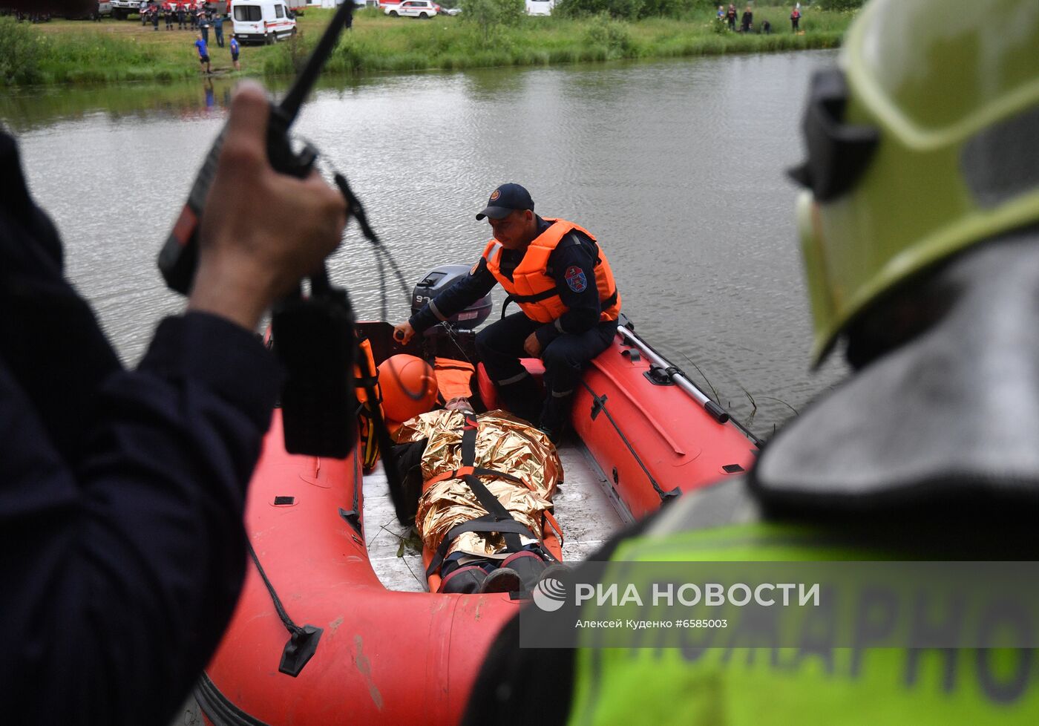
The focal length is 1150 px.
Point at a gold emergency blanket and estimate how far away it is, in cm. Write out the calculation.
Position in the image: (490, 454)
Edge pixels: (422, 475), (561, 479)
Span in pixels = √((561 − 422)² + (479 − 475)²) = 139 px
Physical span ≈ 50.8 cm
Distance from the camera = focal length × physical span ÷ span in pixels = 1150 × 50.8 ÷ 139 = 420.3 cm
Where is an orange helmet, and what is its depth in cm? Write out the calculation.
Position in the image: (407, 387)
Edge pixels: (404, 353), (407, 419)
Span in pixels = √((407 − 404)² + (419 − 353)²) = 66 px
Physical span ≈ 26.6 cm
Distance from the camera = focal length × physical span ÷ span in pixels = 1150 × 26.6 ÷ 66 = 463.5 cm
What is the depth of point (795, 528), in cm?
177.3
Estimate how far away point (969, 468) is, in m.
1.671
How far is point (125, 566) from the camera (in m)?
1.892
